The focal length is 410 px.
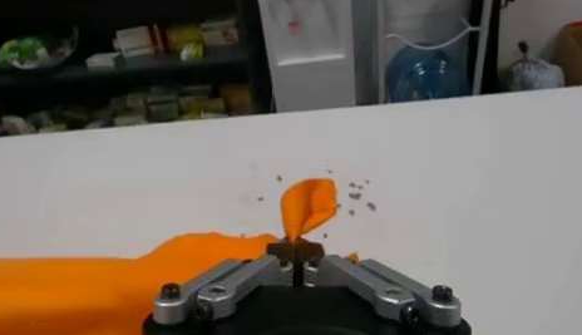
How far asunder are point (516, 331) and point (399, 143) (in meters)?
0.203

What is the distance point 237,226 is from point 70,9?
1831 mm

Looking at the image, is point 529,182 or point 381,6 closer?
point 529,182

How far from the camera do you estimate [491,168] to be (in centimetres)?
36.6

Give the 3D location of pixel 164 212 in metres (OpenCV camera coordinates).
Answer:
(-0.116, 0.041, 0.375)

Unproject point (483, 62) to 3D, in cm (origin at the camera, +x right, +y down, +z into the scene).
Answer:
(67.2, -36.9, 145.8)

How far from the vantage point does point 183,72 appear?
1.824 meters

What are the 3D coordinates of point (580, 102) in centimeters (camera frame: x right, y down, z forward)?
(29.3, -6.6, 42.7)

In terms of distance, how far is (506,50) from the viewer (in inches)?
69.29

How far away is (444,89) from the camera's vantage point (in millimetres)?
1502

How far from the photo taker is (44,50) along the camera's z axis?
5.214 ft

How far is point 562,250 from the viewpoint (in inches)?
11.47

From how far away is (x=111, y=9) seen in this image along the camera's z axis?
1733mm

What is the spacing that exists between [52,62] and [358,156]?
165.9cm

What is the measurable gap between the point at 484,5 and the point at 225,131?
1217 millimetres

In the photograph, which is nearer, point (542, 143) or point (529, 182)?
point (529, 182)

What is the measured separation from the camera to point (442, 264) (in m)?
0.295

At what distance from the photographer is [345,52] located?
1.425 meters

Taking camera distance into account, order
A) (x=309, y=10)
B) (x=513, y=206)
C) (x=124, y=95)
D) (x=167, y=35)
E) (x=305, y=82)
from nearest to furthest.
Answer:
(x=513, y=206) < (x=309, y=10) < (x=305, y=82) < (x=167, y=35) < (x=124, y=95)

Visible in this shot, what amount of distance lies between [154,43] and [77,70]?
33.8 centimetres

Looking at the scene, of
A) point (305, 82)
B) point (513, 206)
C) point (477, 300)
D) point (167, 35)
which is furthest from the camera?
point (167, 35)

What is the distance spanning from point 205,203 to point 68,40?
5.767 feet

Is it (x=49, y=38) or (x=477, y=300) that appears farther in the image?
(x=49, y=38)
